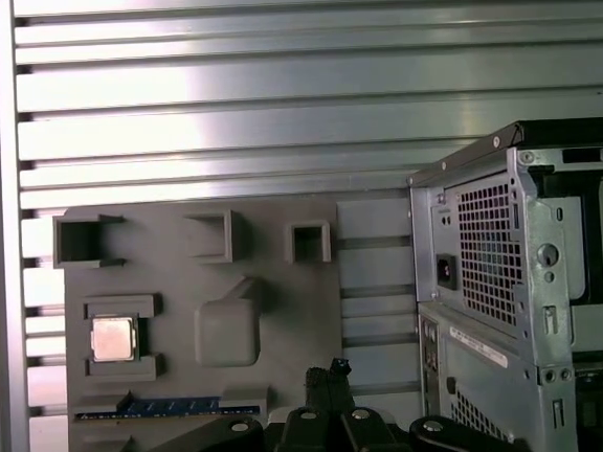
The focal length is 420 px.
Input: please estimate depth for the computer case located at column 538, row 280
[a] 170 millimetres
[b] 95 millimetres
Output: [a]
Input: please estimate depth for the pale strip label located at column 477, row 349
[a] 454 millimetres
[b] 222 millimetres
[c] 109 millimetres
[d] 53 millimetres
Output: [b]
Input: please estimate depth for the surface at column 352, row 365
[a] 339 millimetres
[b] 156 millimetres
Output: [a]
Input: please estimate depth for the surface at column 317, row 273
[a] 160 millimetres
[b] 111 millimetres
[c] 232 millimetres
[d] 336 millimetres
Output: [d]
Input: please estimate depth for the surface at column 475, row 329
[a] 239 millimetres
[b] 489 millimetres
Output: [a]
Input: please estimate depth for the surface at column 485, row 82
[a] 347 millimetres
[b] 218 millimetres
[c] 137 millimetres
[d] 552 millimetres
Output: [a]
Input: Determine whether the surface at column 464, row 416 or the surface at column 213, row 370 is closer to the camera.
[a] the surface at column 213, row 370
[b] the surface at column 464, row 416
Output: [b]
